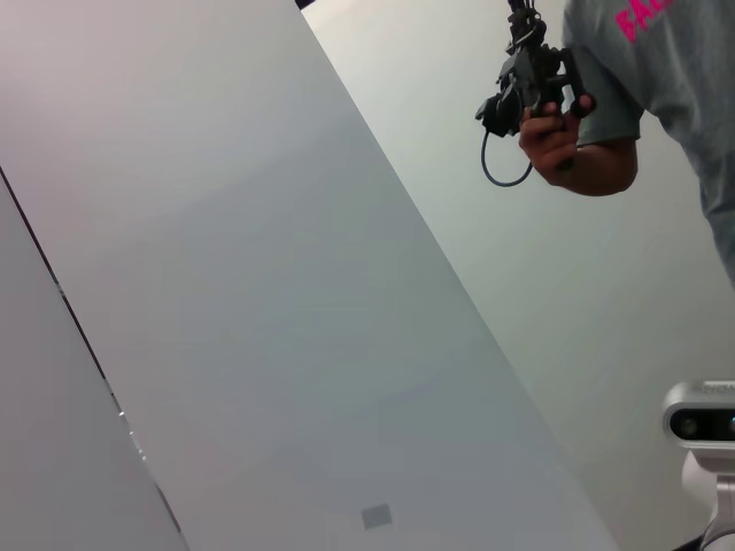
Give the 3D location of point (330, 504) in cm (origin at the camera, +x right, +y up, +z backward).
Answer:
(-3.3, -25.0, -77.9)

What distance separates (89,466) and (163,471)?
0.288 feet

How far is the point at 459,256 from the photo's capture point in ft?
6.151

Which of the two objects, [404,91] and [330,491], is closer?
[330,491]

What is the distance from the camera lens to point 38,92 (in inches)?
33.42

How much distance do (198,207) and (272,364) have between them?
0.202 meters

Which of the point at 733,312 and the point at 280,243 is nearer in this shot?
the point at 280,243

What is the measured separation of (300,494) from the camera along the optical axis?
0.784m

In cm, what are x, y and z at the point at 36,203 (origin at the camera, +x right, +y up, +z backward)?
(-38.6, 9.0, -84.2)

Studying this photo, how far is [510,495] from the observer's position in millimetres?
755

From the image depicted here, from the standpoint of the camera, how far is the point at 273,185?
0.801m

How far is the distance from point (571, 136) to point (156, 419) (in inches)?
23.80

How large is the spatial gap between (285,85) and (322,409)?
0.372 m

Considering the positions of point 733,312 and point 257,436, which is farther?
point 733,312

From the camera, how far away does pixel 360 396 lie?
77.9 centimetres

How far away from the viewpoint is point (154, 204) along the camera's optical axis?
0.821 m

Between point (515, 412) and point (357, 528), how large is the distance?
0.215 metres

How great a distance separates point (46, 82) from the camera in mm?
848

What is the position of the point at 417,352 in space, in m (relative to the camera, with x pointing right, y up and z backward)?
(0.064, -0.082, -0.773)

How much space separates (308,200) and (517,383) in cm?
30.8

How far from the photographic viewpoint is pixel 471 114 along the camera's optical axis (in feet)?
6.232
